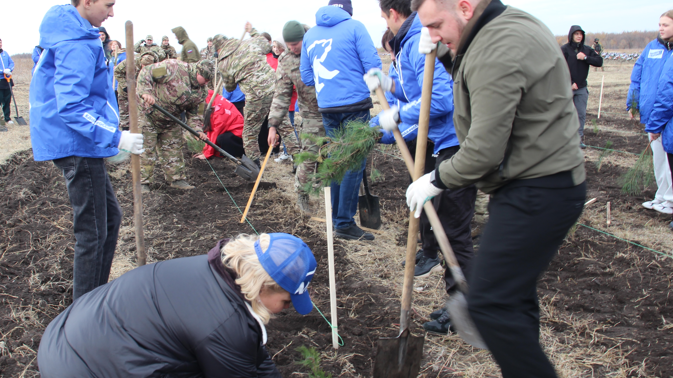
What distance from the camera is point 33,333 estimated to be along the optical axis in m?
3.30

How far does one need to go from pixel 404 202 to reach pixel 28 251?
4.20 m

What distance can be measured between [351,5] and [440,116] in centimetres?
204

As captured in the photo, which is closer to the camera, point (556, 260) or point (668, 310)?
point (668, 310)

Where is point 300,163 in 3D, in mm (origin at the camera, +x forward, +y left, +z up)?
(4852, 350, 247)

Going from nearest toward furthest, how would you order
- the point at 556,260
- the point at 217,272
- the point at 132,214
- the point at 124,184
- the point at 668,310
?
the point at 217,272 < the point at 668,310 < the point at 556,260 < the point at 132,214 < the point at 124,184

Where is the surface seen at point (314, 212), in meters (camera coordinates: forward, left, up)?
(6.00, 0.27, -0.28)

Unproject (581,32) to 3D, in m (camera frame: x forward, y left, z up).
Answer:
(9.38, -4.32, 2.80)

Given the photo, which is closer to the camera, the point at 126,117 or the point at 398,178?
the point at 398,178

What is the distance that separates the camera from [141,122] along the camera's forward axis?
266 inches

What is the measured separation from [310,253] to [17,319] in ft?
8.84

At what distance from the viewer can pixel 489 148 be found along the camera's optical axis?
2031 mm

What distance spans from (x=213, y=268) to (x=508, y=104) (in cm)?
129

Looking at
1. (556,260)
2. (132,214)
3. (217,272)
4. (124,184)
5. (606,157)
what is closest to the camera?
(217,272)

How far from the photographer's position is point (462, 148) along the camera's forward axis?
7.01ft

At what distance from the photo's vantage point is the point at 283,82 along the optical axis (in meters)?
5.96

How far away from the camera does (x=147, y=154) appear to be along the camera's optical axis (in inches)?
268

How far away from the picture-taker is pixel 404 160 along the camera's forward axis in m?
2.94

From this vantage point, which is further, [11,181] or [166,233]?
[11,181]

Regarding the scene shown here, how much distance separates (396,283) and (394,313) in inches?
21.3

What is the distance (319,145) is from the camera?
11.9 feet

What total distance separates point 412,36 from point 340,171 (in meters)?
1.06

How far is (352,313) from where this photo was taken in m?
3.76
